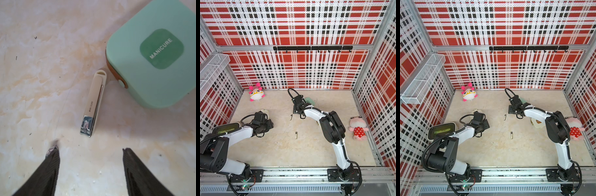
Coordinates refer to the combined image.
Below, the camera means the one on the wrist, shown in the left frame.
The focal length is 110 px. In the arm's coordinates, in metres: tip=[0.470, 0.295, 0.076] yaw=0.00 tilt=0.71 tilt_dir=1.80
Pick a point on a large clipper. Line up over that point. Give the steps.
Large clipper: pixel (93, 103)
Going straight down, the gripper lands at: (98, 146)
Offset right in the image ≈ -0.005 m
Offset up in the image ≈ 0.054 m
Image right, in the arm's axes = (cos(yaw), sin(yaw)) = (cos(0.00), sin(0.00)) = (1.000, 0.000)
Image up, in the arm's axes = (-sin(yaw), cos(yaw)) = (0.000, 1.000)
Move = offset right · image right + offset up · image up = -0.005 · (1.000, 0.000) + 0.054 · (0.000, 1.000) = (-0.005, 0.054) m
New position = tip + move = (0.470, 0.295) + (-0.005, 0.054) = (0.465, 0.349) m
Distance to move = √((-0.005)² + 0.054²) = 0.054 m
Lined up before the move (within 0.02 m)? 0.054 ≥ 0.02, so no
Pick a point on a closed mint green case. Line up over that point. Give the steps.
Closed mint green case: pixel (167, 53)
Going straight down, the gripper lands at: (98, 146)
Offset right in the image ≈ 0.088 m
Offset up in the image ≈ 0.106 m
Image right, in the arm's axes = (cos(yaw), sin(yaw)) = (cos(0.00), sin(0.00)) = (1.000, 0.000)
Image up, in the arm's axes = (-sin(yaw), cos(yaw)) = (0.000, 1.000)
Move = offset right · image right + offset up · image up = 0.088 · (1.000, 0.000) + 0.106 · (0.000, 1.000) = (0.088, 0.106) m
New position = tip + move = (0.470, 0.295) + (0.088, 0.106) = (0.558, 0.401) m
Distance to move = √(0.088² + 0.106²) = 0.138 m
Lined up before the move (within 0.02 m)? 0.138 ≥ 0.02, so no
